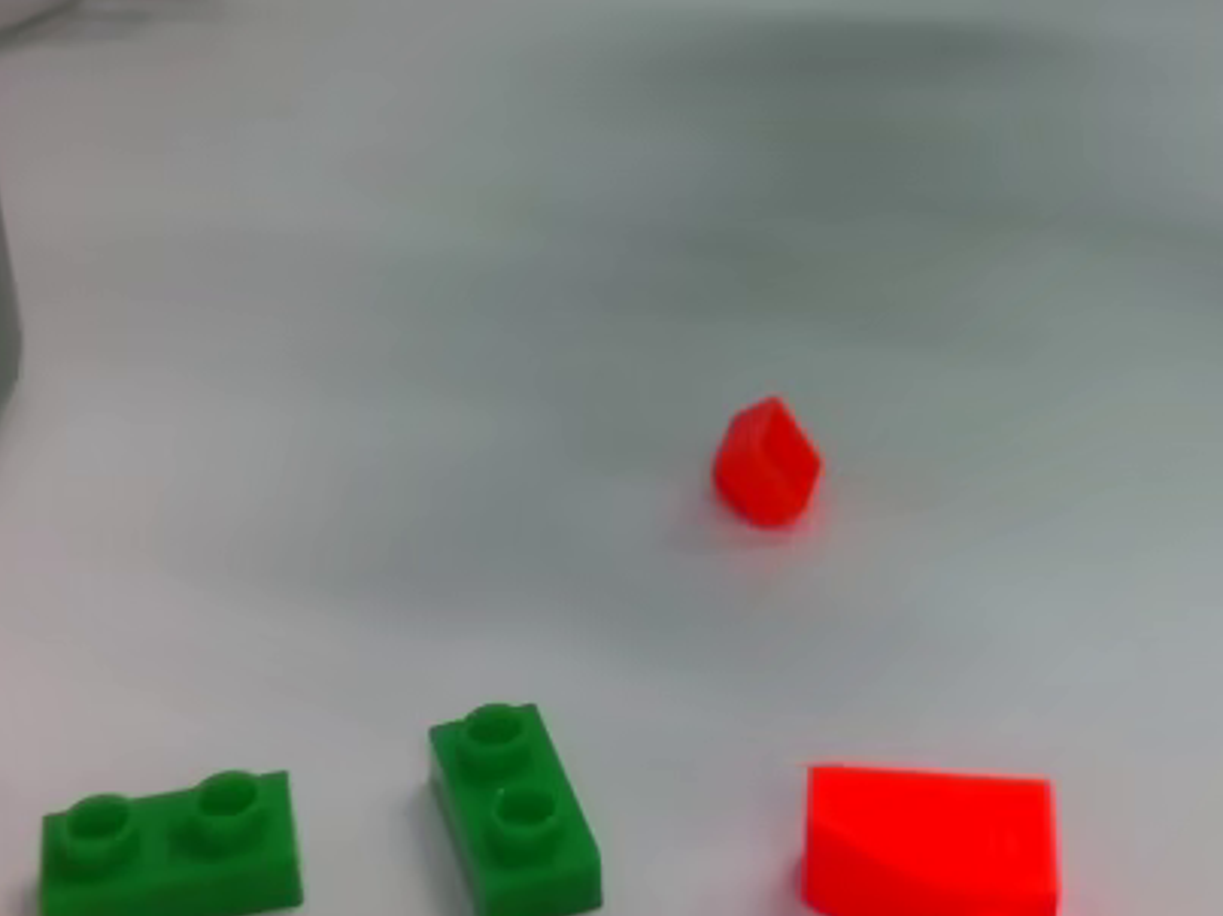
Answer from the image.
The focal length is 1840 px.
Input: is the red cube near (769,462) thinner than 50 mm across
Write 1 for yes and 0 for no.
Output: 1
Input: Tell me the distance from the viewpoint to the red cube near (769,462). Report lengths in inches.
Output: Maybe 12.2 in.
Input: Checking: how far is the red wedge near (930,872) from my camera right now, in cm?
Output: 22.6 cm.
